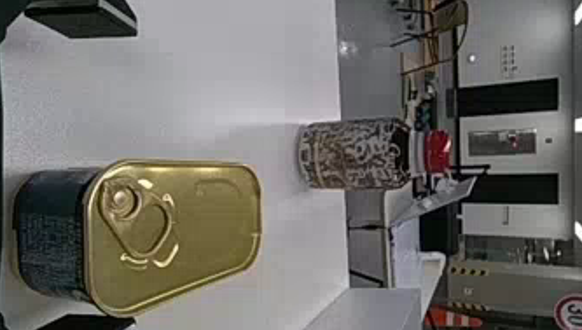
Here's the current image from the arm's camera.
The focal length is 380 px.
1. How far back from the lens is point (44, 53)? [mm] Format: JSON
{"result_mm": 166}
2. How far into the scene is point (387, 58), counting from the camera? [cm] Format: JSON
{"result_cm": 380.2}
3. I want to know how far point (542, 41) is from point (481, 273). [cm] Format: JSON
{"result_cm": 443.3}
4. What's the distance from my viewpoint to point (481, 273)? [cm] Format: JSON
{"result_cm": 594.0}
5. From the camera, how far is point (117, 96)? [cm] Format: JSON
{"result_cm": 19.6}
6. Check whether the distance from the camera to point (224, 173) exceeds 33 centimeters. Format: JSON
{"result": false}
